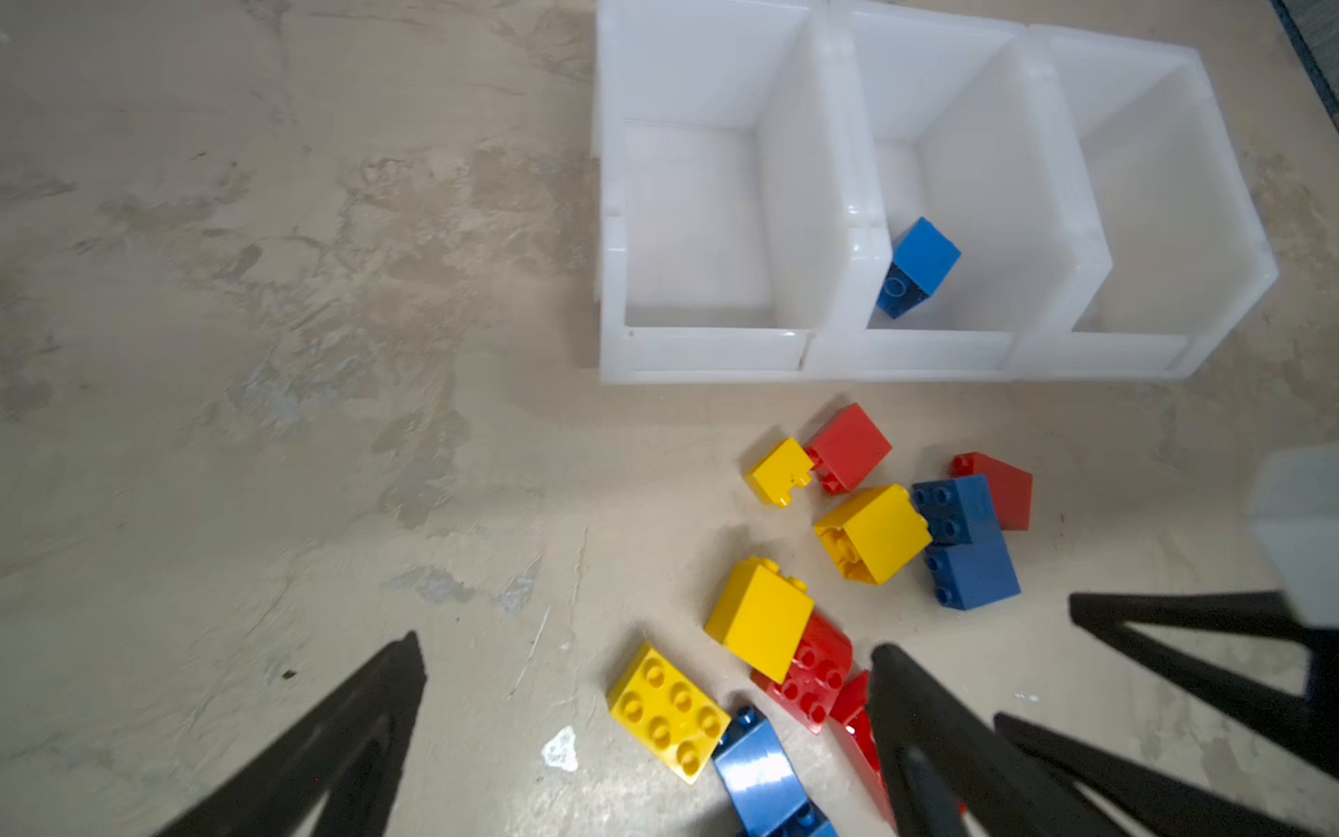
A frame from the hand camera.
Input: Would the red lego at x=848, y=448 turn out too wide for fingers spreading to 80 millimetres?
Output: No.
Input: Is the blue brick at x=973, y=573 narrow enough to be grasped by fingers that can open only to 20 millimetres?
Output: No.
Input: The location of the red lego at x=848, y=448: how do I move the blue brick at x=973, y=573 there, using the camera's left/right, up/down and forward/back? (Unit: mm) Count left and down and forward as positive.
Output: [66, -63, 6]
